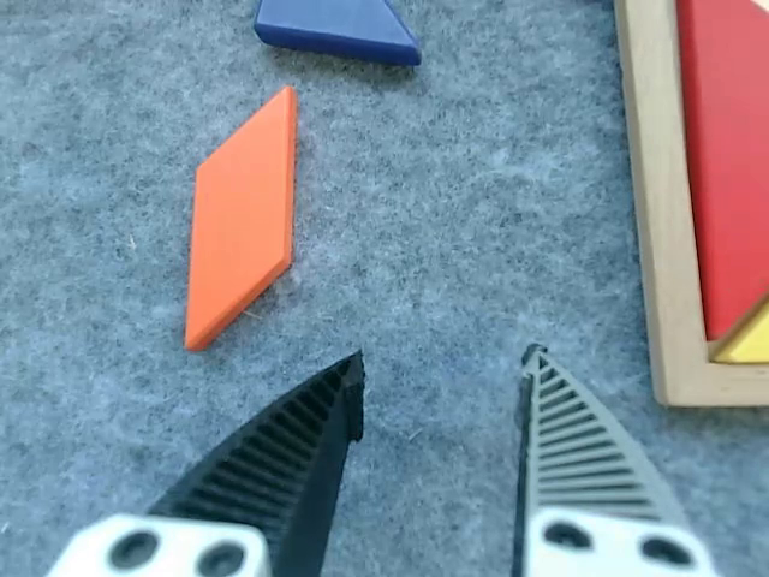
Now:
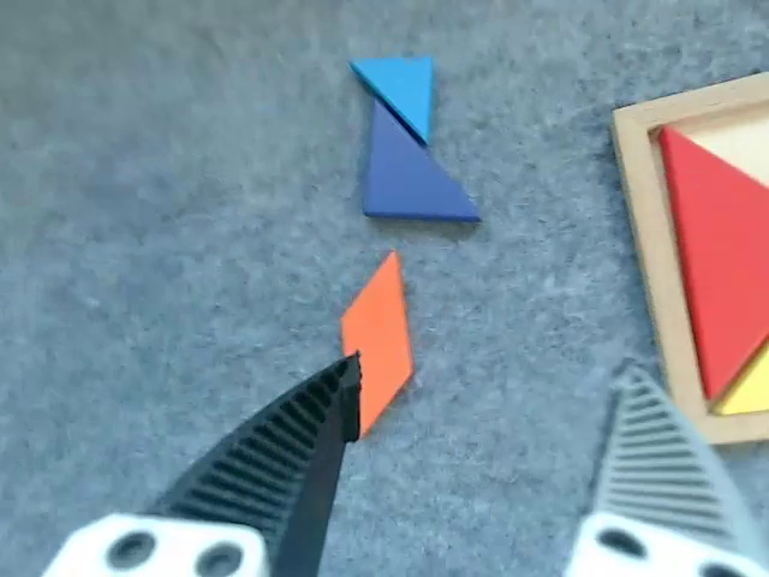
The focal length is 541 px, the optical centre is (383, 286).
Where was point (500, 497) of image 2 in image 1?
[390, 460]
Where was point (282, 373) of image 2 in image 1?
[107, 248]
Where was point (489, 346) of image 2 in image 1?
[405, 240]
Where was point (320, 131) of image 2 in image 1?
out of view
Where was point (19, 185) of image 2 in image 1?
out of view
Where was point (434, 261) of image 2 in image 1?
[346, 114]
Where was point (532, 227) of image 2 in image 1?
[488, 83]
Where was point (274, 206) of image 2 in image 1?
[138, 19]
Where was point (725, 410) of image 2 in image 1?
[734, 356]
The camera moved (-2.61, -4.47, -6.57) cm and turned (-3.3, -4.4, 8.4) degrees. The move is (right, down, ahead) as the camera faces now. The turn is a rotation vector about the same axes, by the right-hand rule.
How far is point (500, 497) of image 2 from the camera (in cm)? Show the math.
Same point in image 1: (390, 460)
Lens distortion: small
With the camera's turn undone = (390, 460) rotated by (3.3, 4.4, -8.4) degrees = (454, 421)
Parallax in y = 421 - 497 = -76 px
Pixels from centre = 421 - 286 = 135 px
Depth = (focal length × move down - pixels from centre × move ahead) / parallax = (541 × (-4.47) - 135 × (-6.57)) / (-76) = (-2418.27 - (-886.95)) / (-76) = -1531.32 / (-76) = 20.1 cm
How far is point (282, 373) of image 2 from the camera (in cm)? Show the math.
Same point in image 1: (107, 248)
Lens distortion: small
With the camera's turn undone = (107, 248) rotated by (3.3, 4.4, -8.4) degrees = (152, 255)
Parallax in x = 152 - 282 = -130 px
Pixels from centre = 152 - 383 = -231 px
Depth = (focal length × move right - pixels from centre × move ahead) / parallax = (541 × (-2.61) - (-231) × (-6.57)) / (-130) = (-1412.01 - 1517.67) / (-130) = -2929.68 / (-130) = 22.5 cm
